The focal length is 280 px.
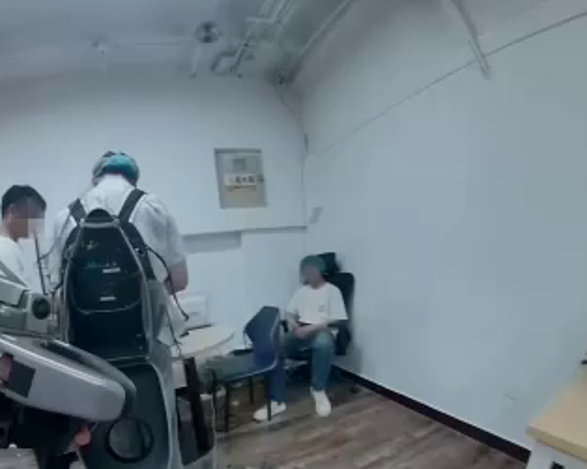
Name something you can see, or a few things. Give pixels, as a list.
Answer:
- black backpack (113, 298)

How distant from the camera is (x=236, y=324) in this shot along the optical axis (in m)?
2.472

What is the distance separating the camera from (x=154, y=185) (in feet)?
7.503

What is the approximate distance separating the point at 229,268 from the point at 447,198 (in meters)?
1.763

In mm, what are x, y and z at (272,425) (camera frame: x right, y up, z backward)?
(-103, -1315, -1683)

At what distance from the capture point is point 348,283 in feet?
8.035

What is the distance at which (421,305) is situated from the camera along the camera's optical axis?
185.5 centimetres

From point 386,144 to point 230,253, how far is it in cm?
151.2

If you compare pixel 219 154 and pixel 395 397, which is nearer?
pixel 395 397

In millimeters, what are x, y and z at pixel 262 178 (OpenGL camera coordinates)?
(-278, 531, -2761)

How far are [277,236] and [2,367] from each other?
267.2cm

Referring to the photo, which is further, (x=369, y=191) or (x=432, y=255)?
(x=369, y=191)

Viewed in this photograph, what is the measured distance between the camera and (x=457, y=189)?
167.3cm

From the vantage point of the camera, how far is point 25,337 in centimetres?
13.8

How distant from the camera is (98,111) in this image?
7.068 feet

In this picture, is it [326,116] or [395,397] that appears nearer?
[395,397]

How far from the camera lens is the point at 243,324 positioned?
8.211 ft

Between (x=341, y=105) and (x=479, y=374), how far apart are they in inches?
86.67
